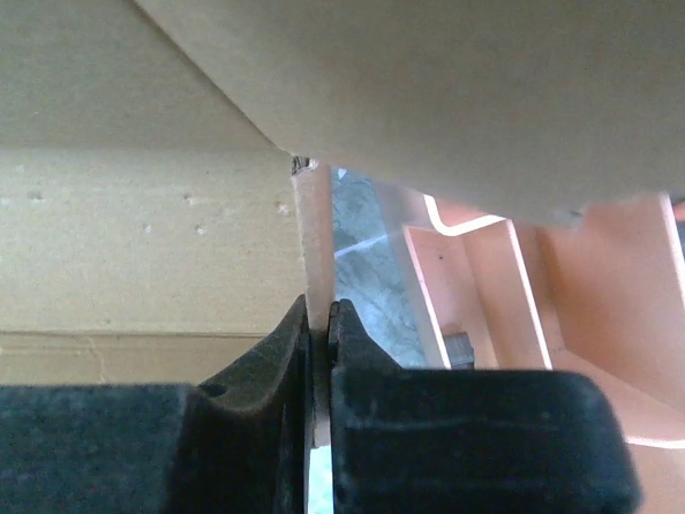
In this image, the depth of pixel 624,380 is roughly 165 millimetres.
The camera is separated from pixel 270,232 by 157 millimetres.
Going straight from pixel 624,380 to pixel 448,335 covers 67 millimetres.
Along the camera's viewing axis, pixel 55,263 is 167 millimetres out.
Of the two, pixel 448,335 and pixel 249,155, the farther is pixel 448,335.
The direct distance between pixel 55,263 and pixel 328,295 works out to 116 millimetres.
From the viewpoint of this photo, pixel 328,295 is 113 millimetres away.
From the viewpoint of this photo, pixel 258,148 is 142 millimetres away.
